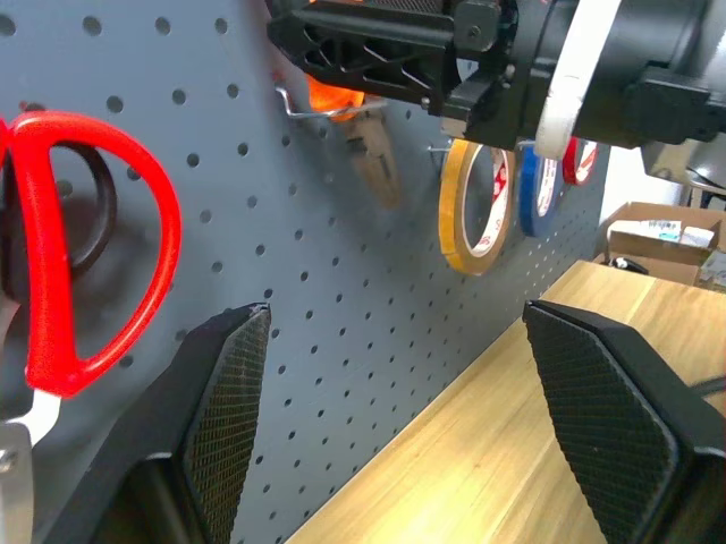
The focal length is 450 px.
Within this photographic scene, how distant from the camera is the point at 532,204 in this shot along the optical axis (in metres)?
0.357

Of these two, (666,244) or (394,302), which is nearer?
(394,302)

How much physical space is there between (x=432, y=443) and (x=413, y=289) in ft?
0.410

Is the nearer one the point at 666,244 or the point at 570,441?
the point at 570,441

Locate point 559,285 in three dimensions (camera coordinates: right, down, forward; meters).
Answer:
(0.247, 0.013, 0.557)

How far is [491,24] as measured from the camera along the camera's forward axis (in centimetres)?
12.7

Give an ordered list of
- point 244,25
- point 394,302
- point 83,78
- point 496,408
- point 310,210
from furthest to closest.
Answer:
point 496,408, point 394,302, point 310,210, point 244,25, point 83,78

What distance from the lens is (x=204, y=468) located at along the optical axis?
2.55 inches

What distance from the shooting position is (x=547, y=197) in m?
0.390

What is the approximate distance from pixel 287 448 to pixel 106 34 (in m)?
0.222

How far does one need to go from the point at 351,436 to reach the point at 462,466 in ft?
0.291

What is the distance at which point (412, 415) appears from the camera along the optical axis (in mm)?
367

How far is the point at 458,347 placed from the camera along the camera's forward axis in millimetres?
402

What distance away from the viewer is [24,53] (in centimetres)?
12.8

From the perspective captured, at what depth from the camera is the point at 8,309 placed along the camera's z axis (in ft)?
0.411

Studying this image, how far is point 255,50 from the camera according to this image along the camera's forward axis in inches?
7.35

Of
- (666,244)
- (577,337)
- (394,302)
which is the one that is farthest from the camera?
(666,244)

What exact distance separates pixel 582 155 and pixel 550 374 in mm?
462

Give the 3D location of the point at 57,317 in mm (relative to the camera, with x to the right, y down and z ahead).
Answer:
(-85, 12, 123)

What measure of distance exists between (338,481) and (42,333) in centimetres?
23.9

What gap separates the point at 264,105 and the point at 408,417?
266mm

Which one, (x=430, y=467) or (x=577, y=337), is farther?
(x=430, y=467)

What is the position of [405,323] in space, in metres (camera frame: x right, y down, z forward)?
(0.031, 0.036, 0.329)
